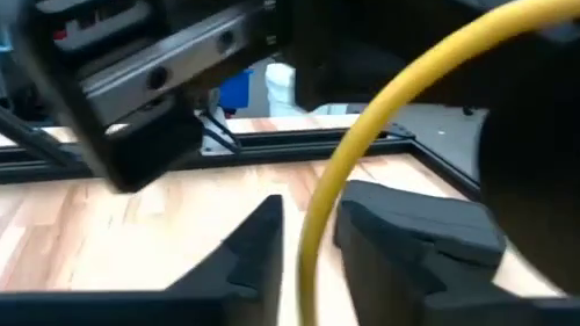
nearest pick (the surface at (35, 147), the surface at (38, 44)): The surface at (38, 44).
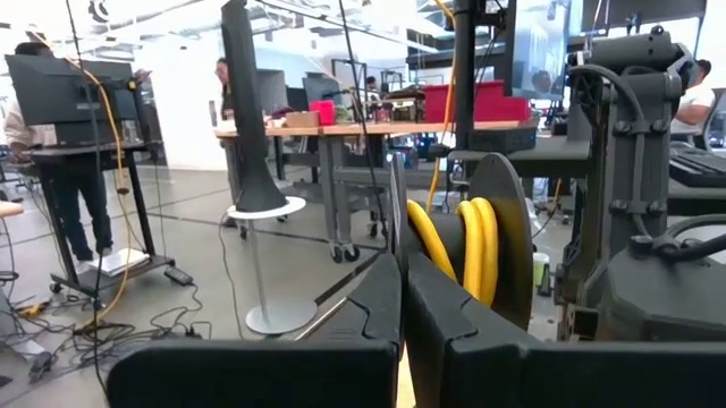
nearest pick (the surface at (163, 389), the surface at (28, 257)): The surface at (163, 389).
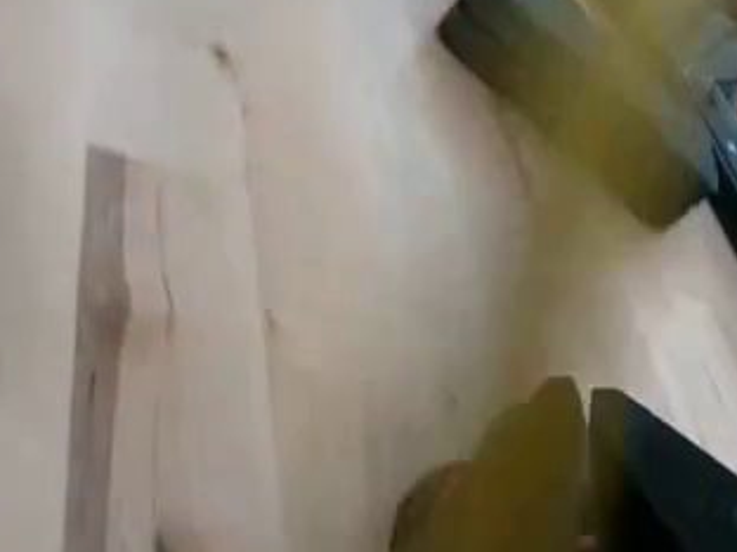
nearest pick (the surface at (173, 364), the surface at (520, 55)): The surface at (173, 364).
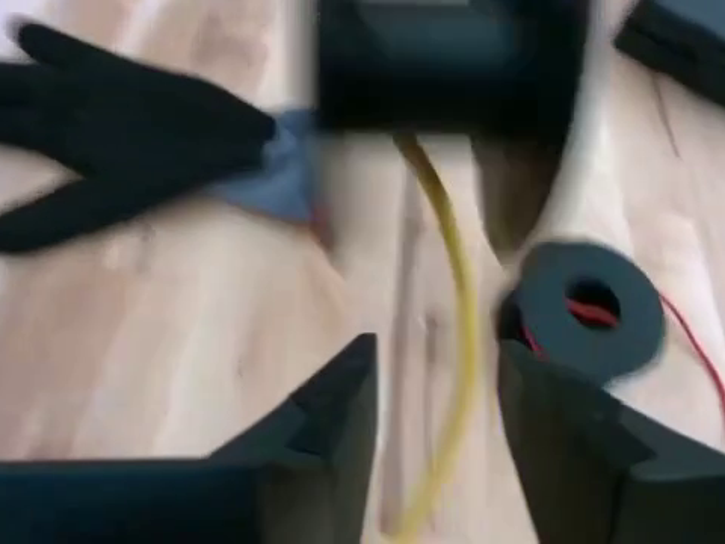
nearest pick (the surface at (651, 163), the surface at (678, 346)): The surface at (678, 346).
